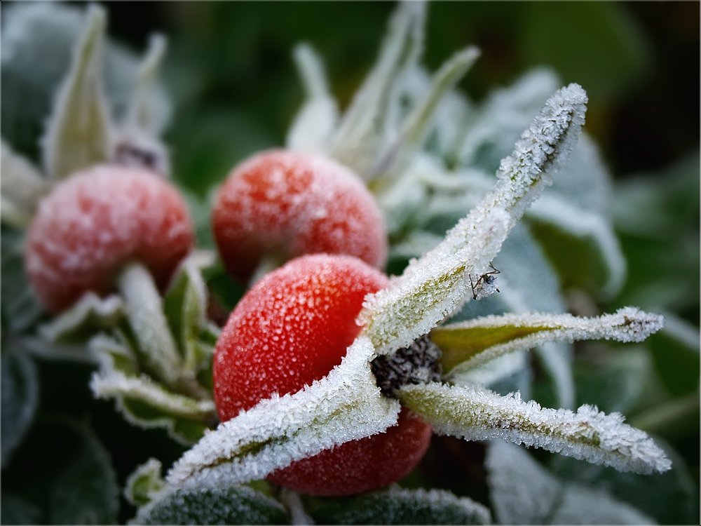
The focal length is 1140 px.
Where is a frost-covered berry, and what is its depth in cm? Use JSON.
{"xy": [304, 355], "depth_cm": 9.4}
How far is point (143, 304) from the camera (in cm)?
11.5
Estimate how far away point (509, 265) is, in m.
0.128
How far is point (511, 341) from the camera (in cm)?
9.5
